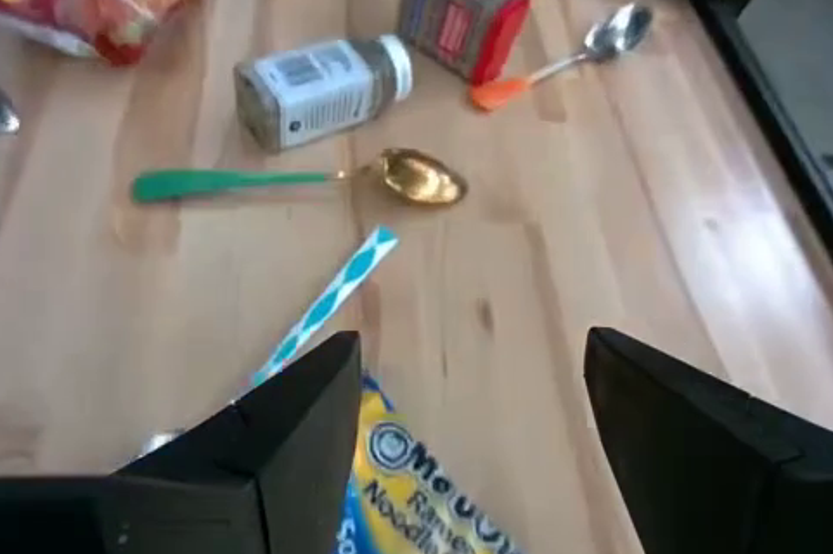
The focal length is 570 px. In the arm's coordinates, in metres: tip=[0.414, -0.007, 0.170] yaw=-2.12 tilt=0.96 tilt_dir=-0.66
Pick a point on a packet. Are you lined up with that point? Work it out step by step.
Packet: pixel (418, 534)
Going straight down, the gripper lands at: (399, 510)
Error right in the picture ≈ 0.008 m
Error up in the picture ≈ -0.009 m
Picture right, in the arm's axes = (cos(yaw), sin(yaw)) = (cos(-2.12), sin(-2.12)) = (-0.522, -0.853)
Picture up, in the arm's axes = (-sin(yaw), cos(yaw)) = (0.853, -0.522)
Move = error right × picture right + error up × picture up = 0.008 × (-0.522, -0.853) + (-0.009) × (0.853, -0.522) = (-0.012, -0.002) m
Goal = tip + move = (0.414, -0.007) + (-0.012, -0.002) = (0.402, -0.009) m
Distance to move = √((-0.012)² + (-0.002)²) = 0.012 m
Lined up (within 0.02 m)? 0.012 < 0.02, so yes
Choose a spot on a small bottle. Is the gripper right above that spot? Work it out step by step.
Small bottle: pixel (314, 89)
Going straight down, the gripper lands at: (399, 510)
Error right in the picture ≈ -0.062 m
Error up in the picture ≈ 0.229 m
Picture right, in the arm's axes = (cos(yaw), sin(yaw)) = (cos(-2.12), sin(-2.12)) = (-0.522, -0.853)
Picture up, in the arm's axes = (-sin(yaw), cos(yaw)) = (0.853, -0.522)
Move = error right × picture right + error up × picture up = -0.062 × (-0.522, -0.853) + 0.229 × (0.853, -0.522) = (0.228, -0.067) m
Goal = tip + move = (0.414, -0.007) + (0.228, -0.067) = (0.642, -0.074) m
Distance to move = √(0.228² + (-0.067)²) = 0.238 m
Lined up (within 0.02 m)? 0.238 ≥ 0.02, so no
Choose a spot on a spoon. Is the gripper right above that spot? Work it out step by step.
Spoon: pixel (617, 33)
Going straight down, the gripper lands at: (399, 510)
Error right in the picture ≈ 0.170 m
Error up in the picture ≈ 0.378 m
Picture right, in the arm's axes = (cos(yaw), sin(yaw)) = (cos(-2.12), sin(-2.12)) = (-0.522, -0.853)
Picture up, in the arm's axes = (-sin(yaw), cos(yaw)) = (0.853, -0.522)
Move = error right × picture right + error up × picture up = 0.170 × (-0.522, -0.853) + 0.378 × (0.853, -0.522) = (0.234, -0.342) m
Goal = tip + move = (0.414, -0.007) + (0.234, -0.342) = (0.648, -0.349) m
Distance to move = √(0.234² + (-0.342)²) = 0.414 m
Lined up (within 0.02 m)? 0.414 ≥ 0.02, so no
